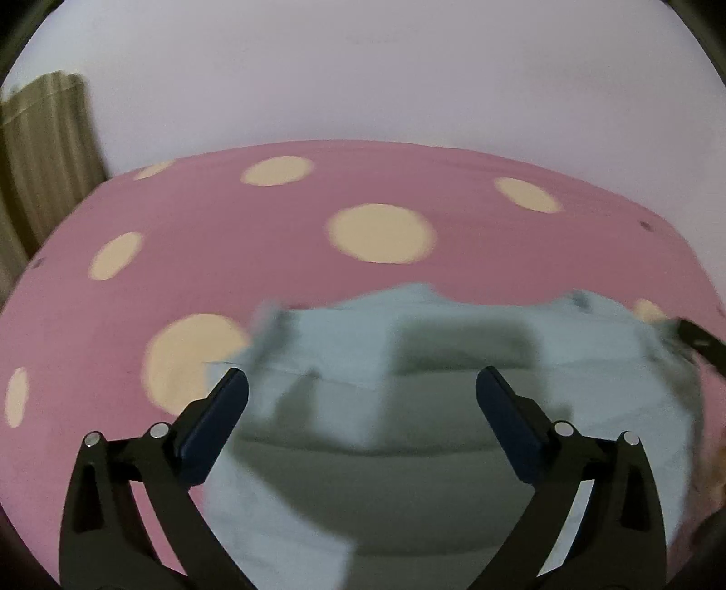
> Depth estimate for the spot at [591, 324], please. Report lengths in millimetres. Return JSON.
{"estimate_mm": 186}
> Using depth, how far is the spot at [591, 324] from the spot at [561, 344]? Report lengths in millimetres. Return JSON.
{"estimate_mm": 51}
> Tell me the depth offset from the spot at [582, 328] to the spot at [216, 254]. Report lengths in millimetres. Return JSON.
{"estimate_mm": 87}
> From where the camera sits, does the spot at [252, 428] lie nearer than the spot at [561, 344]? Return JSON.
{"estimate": true}
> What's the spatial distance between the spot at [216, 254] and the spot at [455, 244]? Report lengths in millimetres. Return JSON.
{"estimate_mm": 258}
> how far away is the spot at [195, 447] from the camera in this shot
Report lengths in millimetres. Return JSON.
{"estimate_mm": 60}
